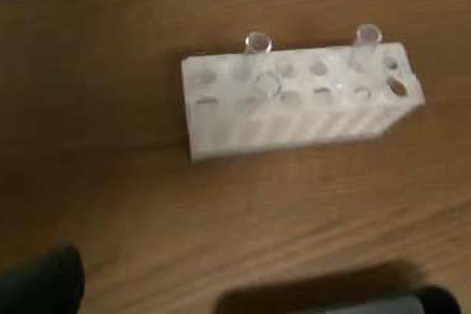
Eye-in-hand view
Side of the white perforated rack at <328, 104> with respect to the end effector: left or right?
right
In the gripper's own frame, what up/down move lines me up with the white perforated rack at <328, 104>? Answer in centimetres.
down 5.3
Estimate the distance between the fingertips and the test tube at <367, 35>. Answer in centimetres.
23.5
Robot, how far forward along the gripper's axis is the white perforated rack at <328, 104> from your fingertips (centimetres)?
21.2
